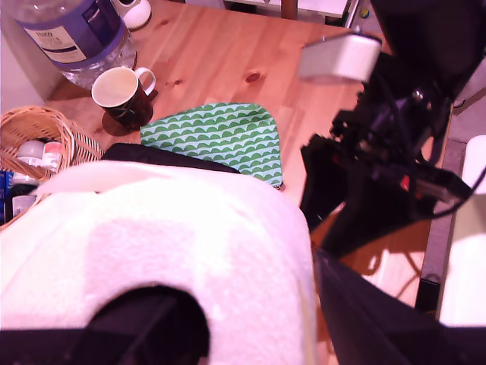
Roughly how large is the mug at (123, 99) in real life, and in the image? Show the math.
Physical span ~ 9.9 cm
Edges: (123, 67), (123, 125)
Span in the image = 125 - 67 = 58 px
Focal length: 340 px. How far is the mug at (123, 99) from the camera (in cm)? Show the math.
Depth = focal length * physical span / span in the image = 340 * 9.9 / 58 = 58.0 cm
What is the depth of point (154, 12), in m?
0.755
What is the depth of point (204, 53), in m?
0.687
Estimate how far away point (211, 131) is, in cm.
57.1
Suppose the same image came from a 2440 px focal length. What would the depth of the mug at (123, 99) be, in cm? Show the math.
Depth = focal length * physical span / span in the image = 2440 * 9.9 / 58 = 416.5 cm
